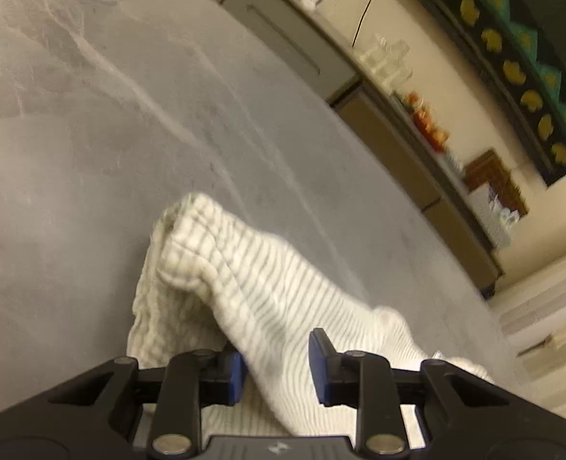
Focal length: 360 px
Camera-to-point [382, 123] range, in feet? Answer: 4.3
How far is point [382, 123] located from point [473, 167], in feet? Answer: 2.2
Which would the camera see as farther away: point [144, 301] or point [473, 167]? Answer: point [473, 167]
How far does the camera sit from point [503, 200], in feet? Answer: 5.4
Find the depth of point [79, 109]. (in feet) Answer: 0.5
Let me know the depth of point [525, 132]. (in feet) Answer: 4.6
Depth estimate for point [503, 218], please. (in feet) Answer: 4.7
